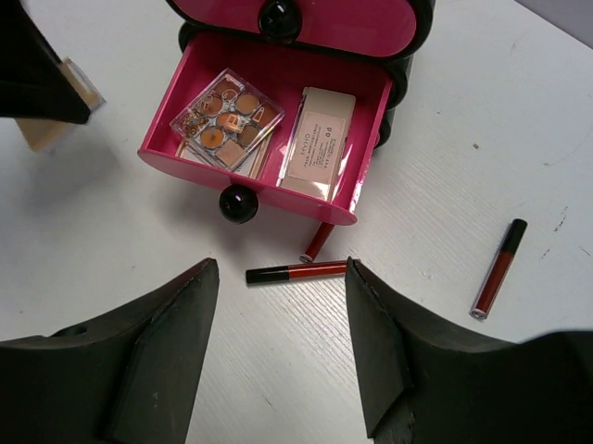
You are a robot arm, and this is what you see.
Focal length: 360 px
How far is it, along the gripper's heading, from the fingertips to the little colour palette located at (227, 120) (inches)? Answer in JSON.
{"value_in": 6.8}
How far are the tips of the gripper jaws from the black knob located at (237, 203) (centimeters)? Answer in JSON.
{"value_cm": 12.9}
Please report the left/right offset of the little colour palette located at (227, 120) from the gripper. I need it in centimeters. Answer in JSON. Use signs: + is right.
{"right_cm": -5.2}
